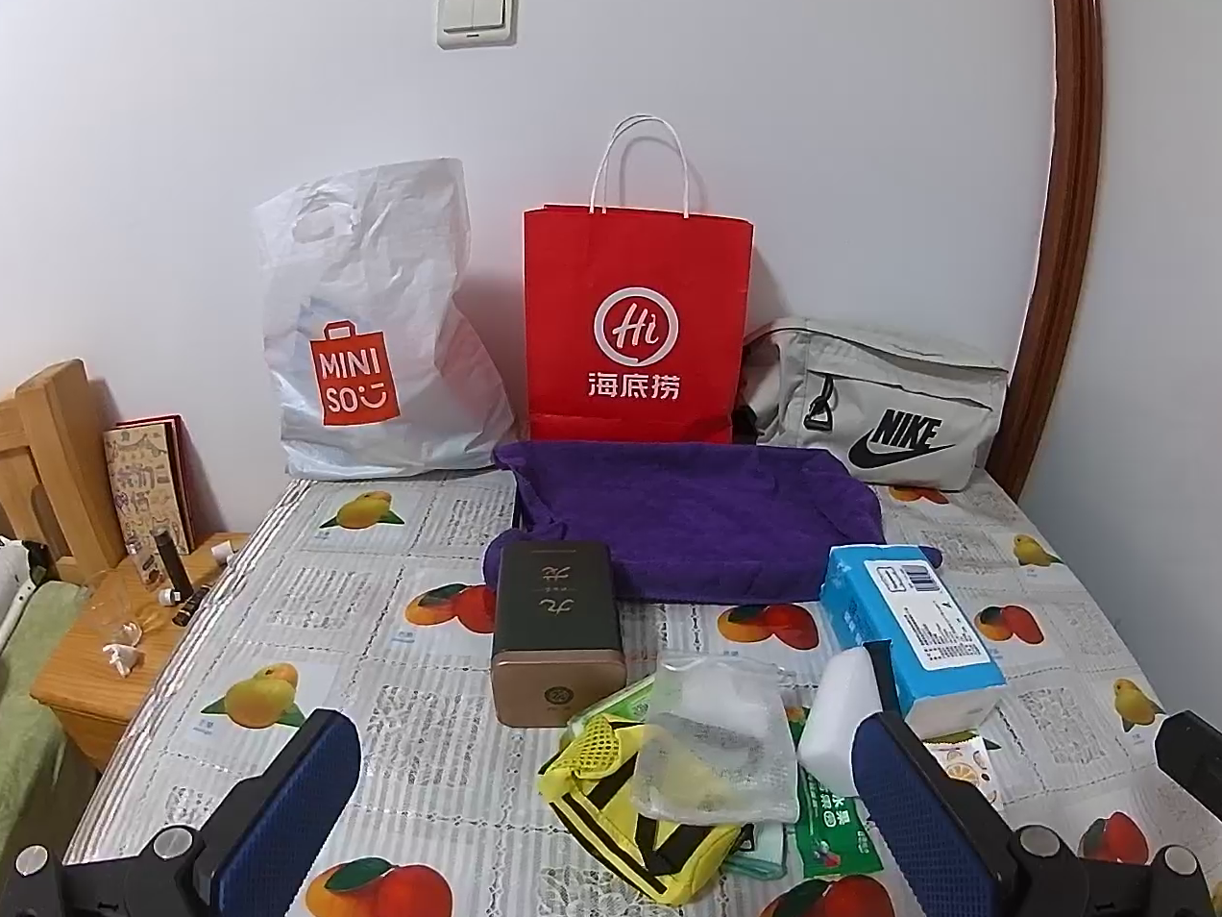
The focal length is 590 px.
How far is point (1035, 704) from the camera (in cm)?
38.2
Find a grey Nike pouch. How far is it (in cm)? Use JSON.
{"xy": [881, 408], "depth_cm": 60.5}
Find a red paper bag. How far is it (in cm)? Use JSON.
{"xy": [634, 322], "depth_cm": 56.9}
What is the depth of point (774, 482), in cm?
62.2
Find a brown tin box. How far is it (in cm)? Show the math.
Pixel: (558, 638)
Endpoints: (493, 634), (621, 634)
Apparent size = 621 − 493 = 128 px
Physical size ≈ 7.8 cm
Depth = focal length × physical size ÷ apparent size = 590 × 7.8 ÷ 128 = 36.0 cm
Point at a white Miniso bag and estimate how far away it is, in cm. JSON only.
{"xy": [374, 333], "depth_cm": 48.0}
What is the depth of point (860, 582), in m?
0.413
